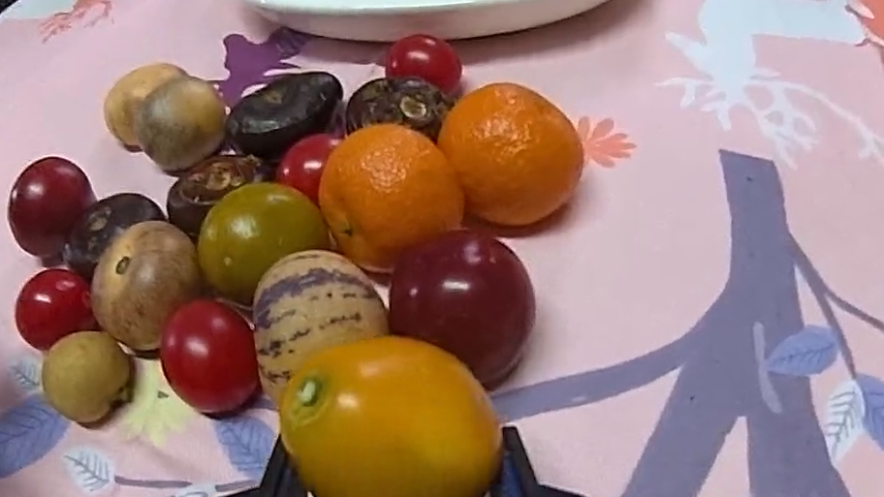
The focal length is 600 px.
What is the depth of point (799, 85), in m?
0.219
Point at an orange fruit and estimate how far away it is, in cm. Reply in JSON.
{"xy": [515, 150], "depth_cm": 17.0}
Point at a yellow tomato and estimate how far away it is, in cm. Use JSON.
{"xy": [391, 434], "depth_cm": 9.7}
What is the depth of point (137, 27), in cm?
35.4
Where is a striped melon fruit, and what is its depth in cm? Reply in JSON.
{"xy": [315, 303], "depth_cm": 13.8}
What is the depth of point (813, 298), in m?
0.156
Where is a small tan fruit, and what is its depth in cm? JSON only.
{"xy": [143, 80], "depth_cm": 24.9}
